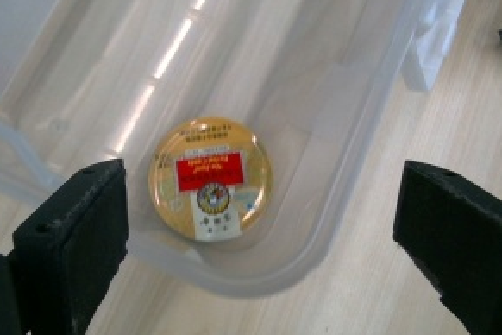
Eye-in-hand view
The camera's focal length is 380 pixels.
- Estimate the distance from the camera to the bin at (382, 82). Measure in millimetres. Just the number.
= 252
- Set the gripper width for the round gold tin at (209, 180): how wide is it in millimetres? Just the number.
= 69
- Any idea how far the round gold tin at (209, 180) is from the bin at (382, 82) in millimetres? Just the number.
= 138
